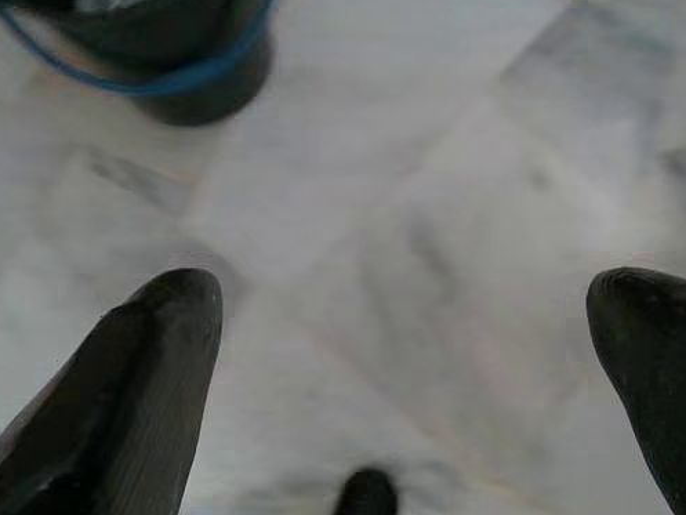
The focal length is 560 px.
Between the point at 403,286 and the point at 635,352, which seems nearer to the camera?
the point at 635,352

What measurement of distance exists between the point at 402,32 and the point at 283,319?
0.433 m

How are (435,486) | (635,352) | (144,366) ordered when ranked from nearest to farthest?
(144,366) < (635,352) < (435,486)

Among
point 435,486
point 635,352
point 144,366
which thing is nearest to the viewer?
point 144,366

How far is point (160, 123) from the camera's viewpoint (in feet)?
2.484

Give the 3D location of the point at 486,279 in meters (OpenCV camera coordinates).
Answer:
(0.169, 0.026, 0.668)

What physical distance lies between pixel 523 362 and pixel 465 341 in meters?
0.068

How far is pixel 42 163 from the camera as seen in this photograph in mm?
773

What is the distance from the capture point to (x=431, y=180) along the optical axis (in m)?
0.699

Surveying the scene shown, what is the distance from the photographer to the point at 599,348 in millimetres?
103

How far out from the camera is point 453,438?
0.637 metres

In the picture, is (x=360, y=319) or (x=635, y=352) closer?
(x=635, y=352)

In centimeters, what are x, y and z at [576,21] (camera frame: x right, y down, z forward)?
(31.9, -32.4, 76.5)

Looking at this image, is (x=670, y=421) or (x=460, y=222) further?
(x=460, y=222)

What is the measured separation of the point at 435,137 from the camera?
716 mm

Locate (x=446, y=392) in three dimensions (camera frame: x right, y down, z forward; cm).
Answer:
(11.7, 15.4, 64.6)

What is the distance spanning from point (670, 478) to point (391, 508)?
57.6cm

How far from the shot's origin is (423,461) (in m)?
0.634

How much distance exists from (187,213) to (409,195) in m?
0.287

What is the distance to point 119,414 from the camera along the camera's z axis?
0.195ft

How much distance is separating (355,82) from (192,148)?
23.9 centimetres

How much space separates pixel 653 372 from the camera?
0.083m

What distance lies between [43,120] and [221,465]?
0.545 meters
